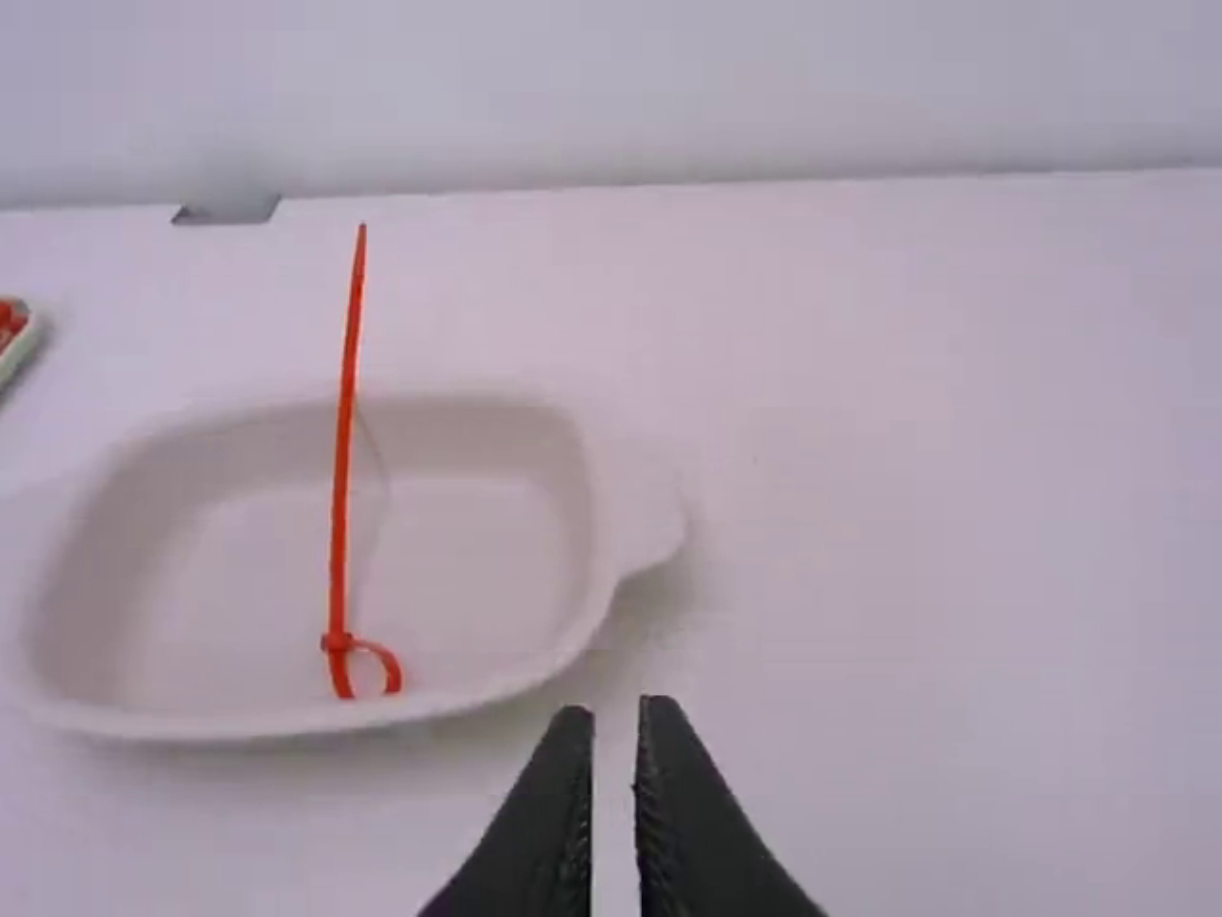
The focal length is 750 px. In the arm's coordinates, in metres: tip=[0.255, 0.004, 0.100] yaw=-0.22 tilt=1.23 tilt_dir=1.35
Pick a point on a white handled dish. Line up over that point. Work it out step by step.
White handled dish: at (632, 535)
Going straight down, the gripper lands: below the picture
Error right in the picture: about 0.004 m
Error up in the picture: about 0.118 m
Picture right, in the arm's axes = (cos(yaw), sin(yaw)) = (cos(-0.22), sin(-0.22)) = (0.976, -0.218)
Picture up, in the arm's axes = (-sin(yaw), cos(yaw)) = (0.218, 0.976)
Move = error right * picture right + error up * picture up = 0.004 * (0.976, -0.218) + 0.118 * (0.218, 0.976) = (0.030, 0.114) m
Target = tip + move = (0.255, 0.004) + (0.030, 0.114) = (0.285, 0.118) m
Distance to move = sqrt(0.030^2 + 0.114^2) = 0.118 m
Lined up before the move (within 0.02 m)? 0.118 >= 0.02, so no
